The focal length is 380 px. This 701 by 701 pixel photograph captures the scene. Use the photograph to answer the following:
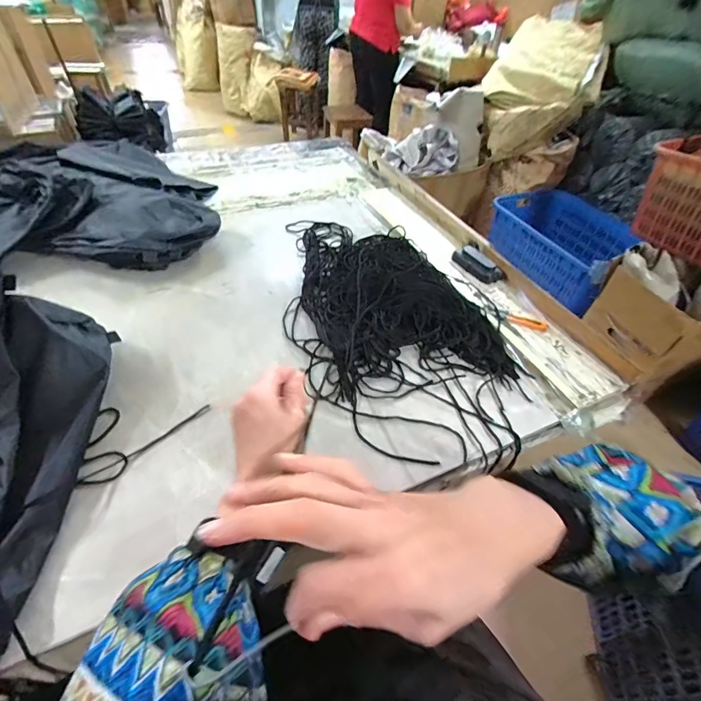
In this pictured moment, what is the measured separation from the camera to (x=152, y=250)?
0.69m

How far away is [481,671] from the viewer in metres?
0.43

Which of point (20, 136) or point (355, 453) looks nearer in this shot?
point (355, 453)

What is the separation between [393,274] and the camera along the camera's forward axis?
27.99 inches

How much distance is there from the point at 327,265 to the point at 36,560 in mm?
603

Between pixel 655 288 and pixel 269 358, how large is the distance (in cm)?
121.0

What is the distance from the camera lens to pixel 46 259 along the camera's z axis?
0.76m

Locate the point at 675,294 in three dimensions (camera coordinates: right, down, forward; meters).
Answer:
(1.034, -0.179, 1.220)

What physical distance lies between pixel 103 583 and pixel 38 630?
2.20 inches

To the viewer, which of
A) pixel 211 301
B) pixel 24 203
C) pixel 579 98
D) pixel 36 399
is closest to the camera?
pixel 36 399

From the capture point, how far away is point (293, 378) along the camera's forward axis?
0.38 metres

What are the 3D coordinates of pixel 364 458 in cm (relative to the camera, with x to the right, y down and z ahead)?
(1.8, 13.8, 49.0)

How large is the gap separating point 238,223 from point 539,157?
4.838ft

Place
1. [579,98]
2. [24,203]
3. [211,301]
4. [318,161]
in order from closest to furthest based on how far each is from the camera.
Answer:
[211,301] < [24,203] < [318,161] < [579,98]

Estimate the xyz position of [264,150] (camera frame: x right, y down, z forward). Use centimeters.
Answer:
(-26.3, -61.2, 117.2)

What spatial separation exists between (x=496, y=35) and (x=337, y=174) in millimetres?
1757

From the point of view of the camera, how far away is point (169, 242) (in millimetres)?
711

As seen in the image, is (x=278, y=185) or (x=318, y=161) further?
(x=318, y=161)

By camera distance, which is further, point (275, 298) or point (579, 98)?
point (579, 98)

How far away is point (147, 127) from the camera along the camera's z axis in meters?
1.96

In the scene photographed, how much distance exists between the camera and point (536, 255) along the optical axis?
160.4 centimetres

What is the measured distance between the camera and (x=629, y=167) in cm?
152.9

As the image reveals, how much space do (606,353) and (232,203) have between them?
0.85 metres
